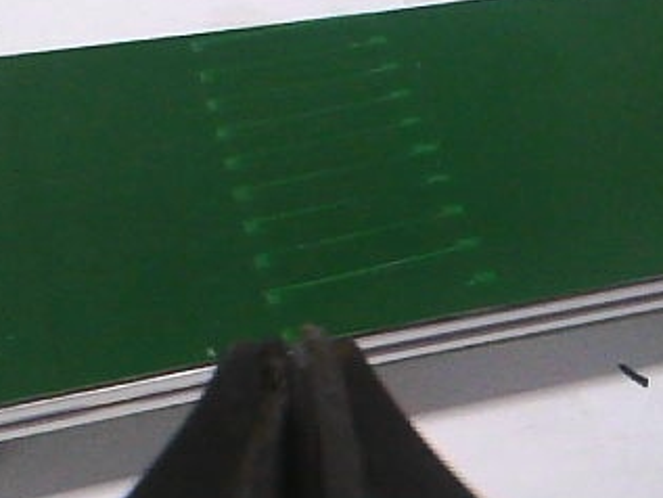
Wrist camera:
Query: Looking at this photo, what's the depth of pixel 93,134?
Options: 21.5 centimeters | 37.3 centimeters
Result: 37.3 centimeters
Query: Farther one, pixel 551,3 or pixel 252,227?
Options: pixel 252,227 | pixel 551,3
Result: pixel 551,3
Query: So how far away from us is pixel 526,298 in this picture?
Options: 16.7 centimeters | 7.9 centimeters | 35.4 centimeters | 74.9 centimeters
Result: 35.4 centimeters
